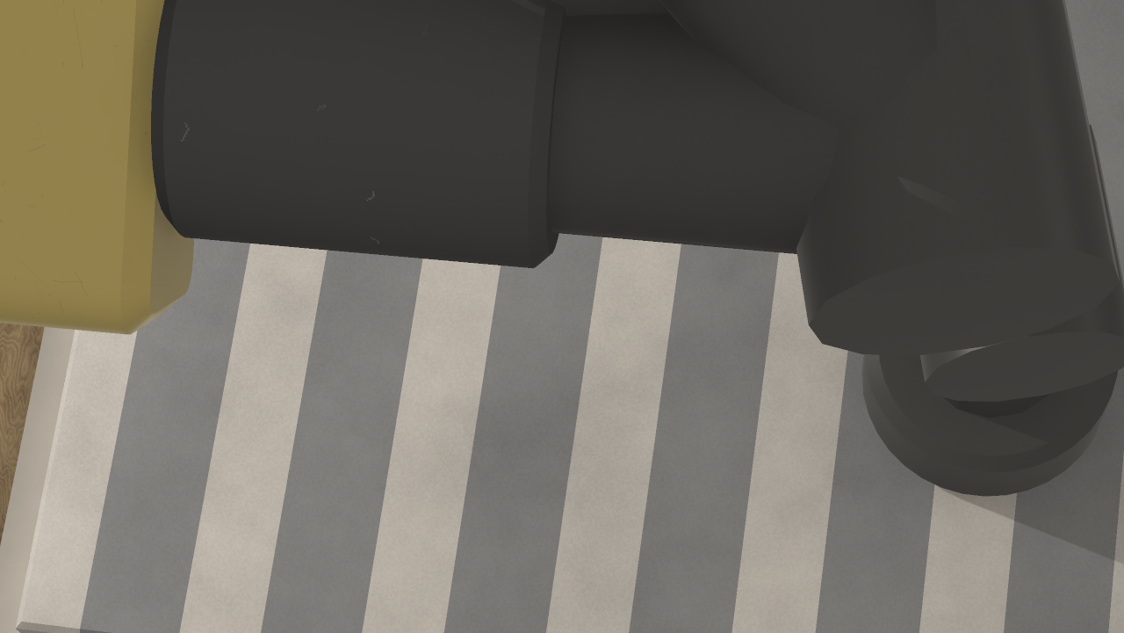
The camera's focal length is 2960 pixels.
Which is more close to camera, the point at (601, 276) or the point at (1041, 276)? point at (1041, 276)
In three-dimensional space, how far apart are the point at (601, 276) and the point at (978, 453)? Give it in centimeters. 13.6
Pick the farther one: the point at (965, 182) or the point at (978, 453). point at (978, 453)
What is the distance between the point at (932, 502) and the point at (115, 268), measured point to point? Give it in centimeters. 40.6
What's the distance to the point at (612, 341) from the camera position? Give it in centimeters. 91.9
